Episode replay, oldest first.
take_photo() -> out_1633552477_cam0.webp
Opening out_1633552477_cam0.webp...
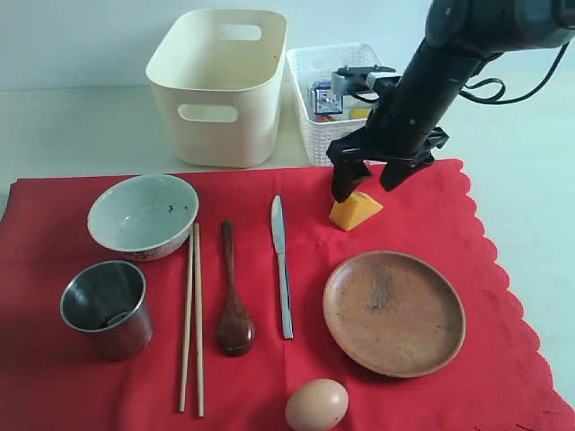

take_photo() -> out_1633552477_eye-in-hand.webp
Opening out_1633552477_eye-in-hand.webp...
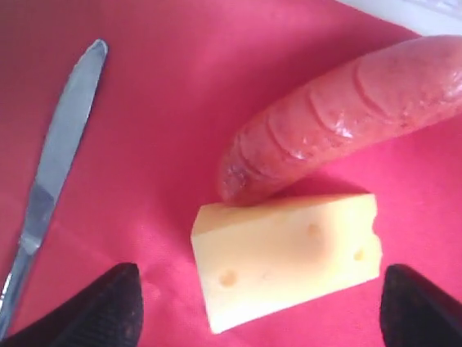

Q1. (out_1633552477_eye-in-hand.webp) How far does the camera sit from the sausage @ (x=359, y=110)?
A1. 0.124 m

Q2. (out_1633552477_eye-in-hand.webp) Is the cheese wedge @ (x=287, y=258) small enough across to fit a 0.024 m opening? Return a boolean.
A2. false

